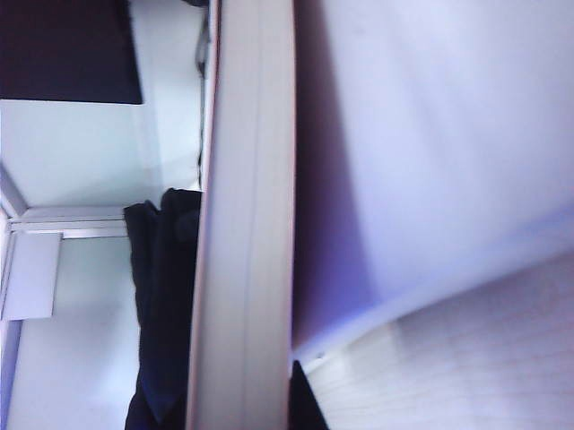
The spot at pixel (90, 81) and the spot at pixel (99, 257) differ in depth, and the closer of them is the spot at pixel (90, 81).
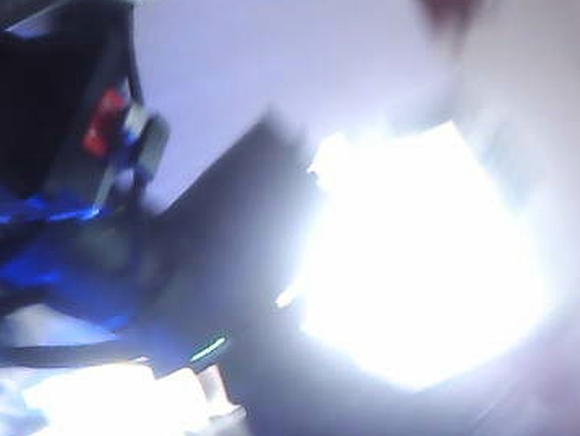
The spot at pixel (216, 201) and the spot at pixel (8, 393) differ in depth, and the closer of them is the spot at pixel (216, 201).
